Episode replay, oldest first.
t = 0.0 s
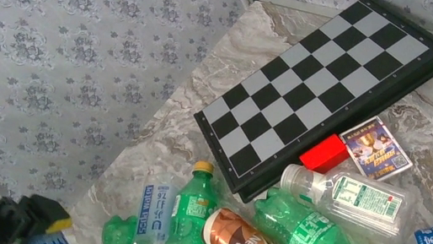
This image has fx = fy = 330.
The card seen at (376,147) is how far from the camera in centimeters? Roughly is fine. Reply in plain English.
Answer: 44 cm from the camera.
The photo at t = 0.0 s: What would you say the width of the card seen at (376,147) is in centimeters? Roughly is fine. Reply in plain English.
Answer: It measures about 6 cm.
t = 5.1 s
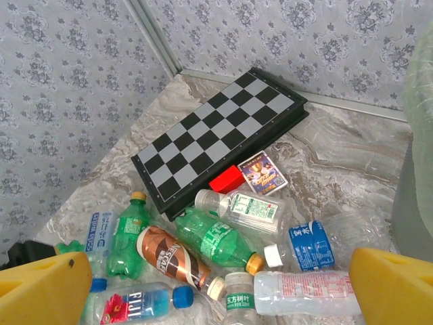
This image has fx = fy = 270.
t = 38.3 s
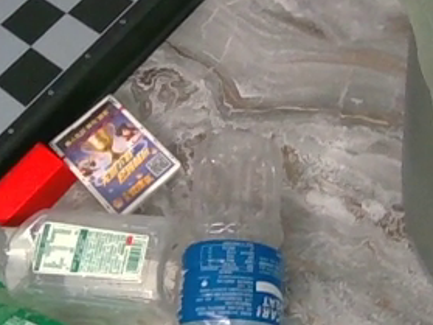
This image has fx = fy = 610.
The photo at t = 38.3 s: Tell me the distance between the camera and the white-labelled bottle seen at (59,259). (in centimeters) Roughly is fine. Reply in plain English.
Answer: Approximately 37 cm.
